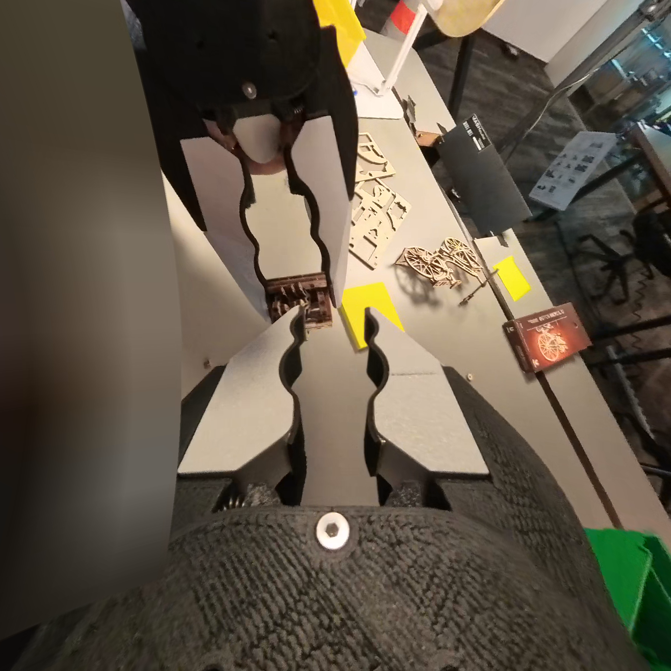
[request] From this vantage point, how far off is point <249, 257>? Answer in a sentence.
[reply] From the viewpoint of this photo, point <249, 257> is 0.154 m away.
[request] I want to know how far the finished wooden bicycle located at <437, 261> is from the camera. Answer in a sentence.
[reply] In this image, the depth of the finished wooden bicycle located at <437, 261> is roughly 0.436 m.
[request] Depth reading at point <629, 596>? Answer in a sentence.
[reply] The image puts point <629, 596> at a depth of 0.279 m.
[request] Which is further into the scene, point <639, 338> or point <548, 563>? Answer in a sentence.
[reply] In this photo, of point <639, 338> and point <548, 563>, the more distant one is point <639, 338>.
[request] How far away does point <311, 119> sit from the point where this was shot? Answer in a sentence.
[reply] From the lens, point <311, 119> is about 0.139 m away.
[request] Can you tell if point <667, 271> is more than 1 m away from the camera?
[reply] Yes.
